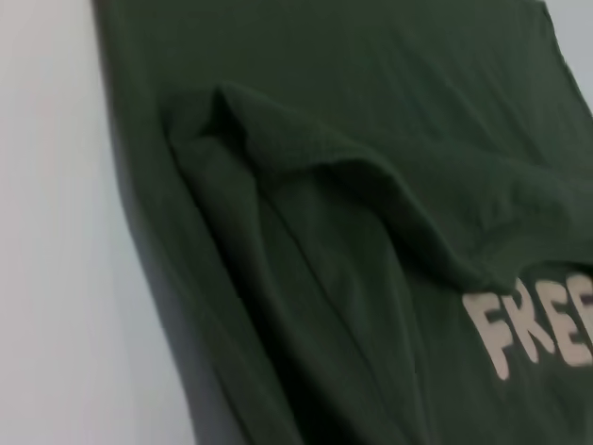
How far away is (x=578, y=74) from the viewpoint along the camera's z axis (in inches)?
24.42

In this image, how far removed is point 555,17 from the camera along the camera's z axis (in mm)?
662

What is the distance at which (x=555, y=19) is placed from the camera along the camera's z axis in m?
0.660

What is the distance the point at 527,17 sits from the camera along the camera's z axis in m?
0.591

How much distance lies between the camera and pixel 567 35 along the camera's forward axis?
65.7cm

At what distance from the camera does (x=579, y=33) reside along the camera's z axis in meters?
0.699

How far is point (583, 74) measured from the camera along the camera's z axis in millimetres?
636
